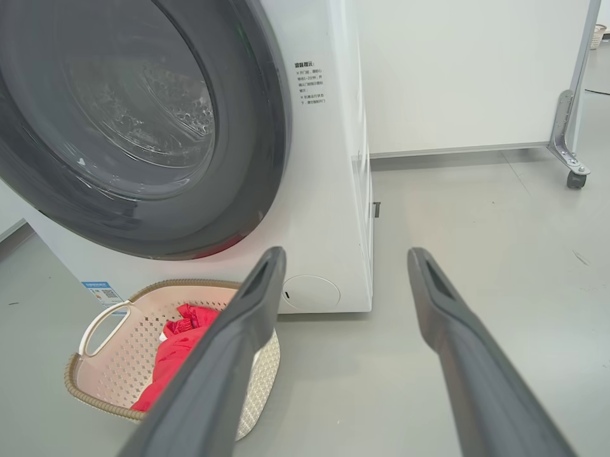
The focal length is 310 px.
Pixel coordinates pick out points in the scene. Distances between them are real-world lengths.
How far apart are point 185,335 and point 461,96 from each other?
896mm

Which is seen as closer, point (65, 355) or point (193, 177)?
point (193, 177)

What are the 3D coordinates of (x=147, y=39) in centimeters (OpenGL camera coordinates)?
(-18.6, 22.4, -39.5)

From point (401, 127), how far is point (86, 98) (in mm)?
766

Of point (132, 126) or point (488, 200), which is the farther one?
point (488, 200)

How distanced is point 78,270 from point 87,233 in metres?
0.137

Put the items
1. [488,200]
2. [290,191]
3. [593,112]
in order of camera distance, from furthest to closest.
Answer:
[593,112] → [488,200] → [290,191]

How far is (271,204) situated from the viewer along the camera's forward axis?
423mm

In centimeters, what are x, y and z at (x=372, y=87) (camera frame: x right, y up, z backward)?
(19.0, 39.7, -88.9)

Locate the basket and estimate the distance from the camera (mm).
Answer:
(118,330), 524 mm

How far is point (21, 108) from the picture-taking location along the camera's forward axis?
456 mm

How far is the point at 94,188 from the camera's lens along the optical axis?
1.659 ft

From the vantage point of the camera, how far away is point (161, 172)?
1.648 feet

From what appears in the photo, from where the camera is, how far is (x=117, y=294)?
63.6 cm

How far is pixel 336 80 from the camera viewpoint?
1.132 feet

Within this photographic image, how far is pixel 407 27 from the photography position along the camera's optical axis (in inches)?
31.06

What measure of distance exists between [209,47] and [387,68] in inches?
25.58

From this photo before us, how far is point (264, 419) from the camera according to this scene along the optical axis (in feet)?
1.528
